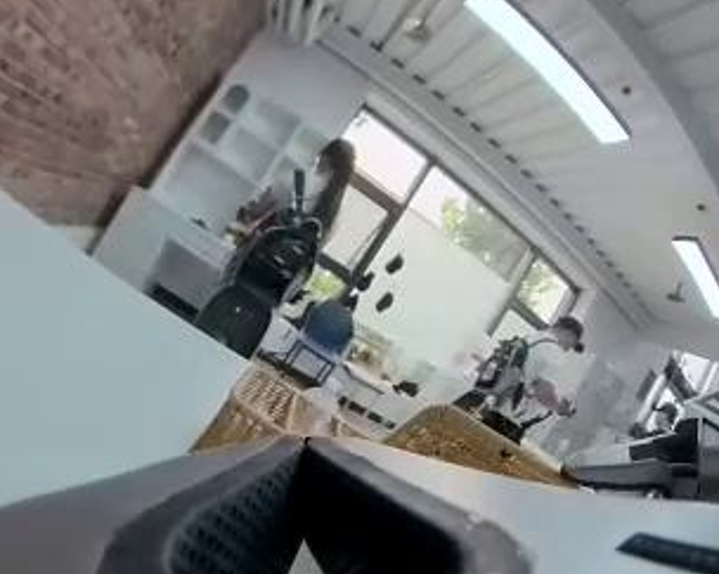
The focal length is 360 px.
Pixel <528, 287> and pixel <422, 83>: which of them is farther from the lens? Answer in JSON. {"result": "pixel <528, 287>"}
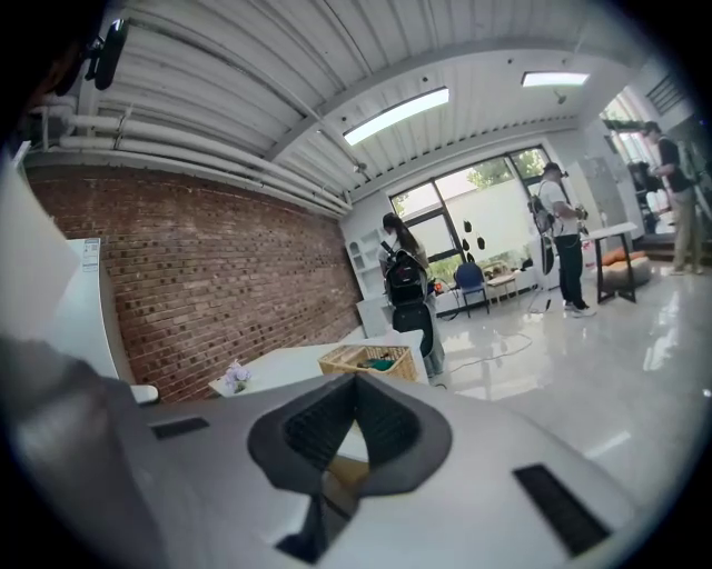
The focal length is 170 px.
Pixel <305, 318> and pixel <362, 313>: which of them is farther from the lens? Answer in JSON. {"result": "pixel <362, 313>"}
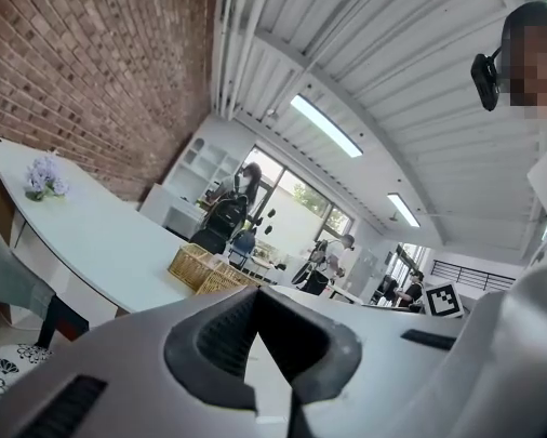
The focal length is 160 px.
Pixel <236, 164> and pixel <323, 103>: which of them is farther from the lens? Answer in JSON. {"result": "pixel <236, 164>"}
